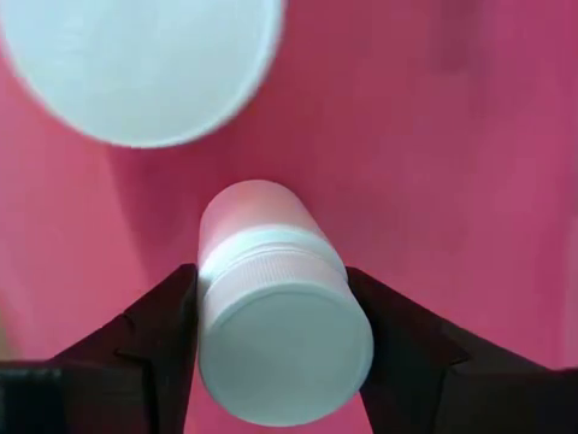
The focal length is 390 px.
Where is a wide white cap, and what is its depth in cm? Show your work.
Position in the image: (145, 70)
Edge pixels: (15, 73), (264, 73)
Size in pixels = 264 - 15 = 249 px
Actual size ≈ 3.7 cm
Depth = focal length × actual size / size in pixels = 390 × 3.7 / 249 = 5.8 cm
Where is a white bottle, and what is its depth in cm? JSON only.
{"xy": [287, 339], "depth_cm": 7.6}
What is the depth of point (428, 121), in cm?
13.0
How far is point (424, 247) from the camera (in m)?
0.14
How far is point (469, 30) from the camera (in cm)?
12.1
